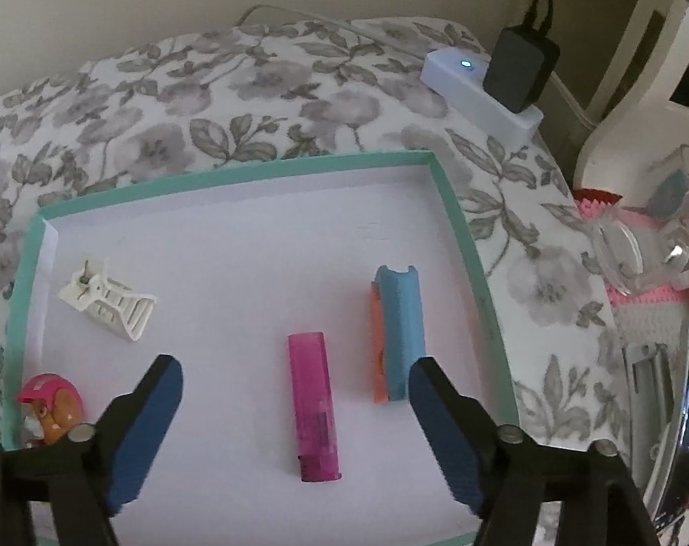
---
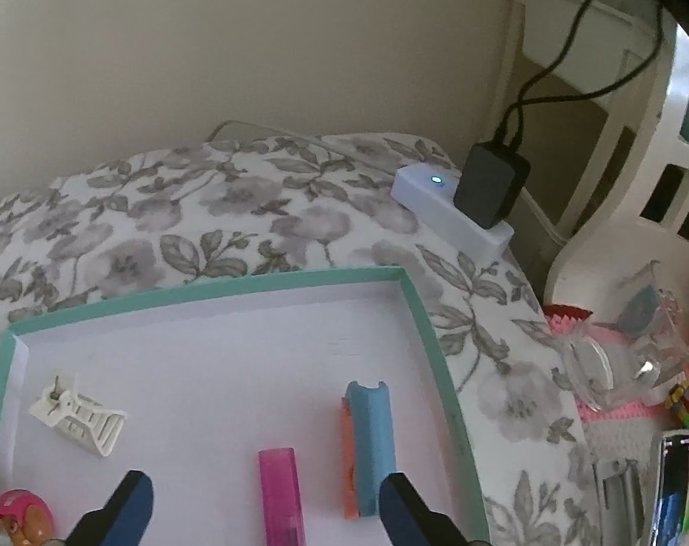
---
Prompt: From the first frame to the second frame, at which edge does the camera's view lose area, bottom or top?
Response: bottom

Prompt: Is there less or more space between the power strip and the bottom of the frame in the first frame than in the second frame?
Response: more

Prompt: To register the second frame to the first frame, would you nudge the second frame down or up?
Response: up

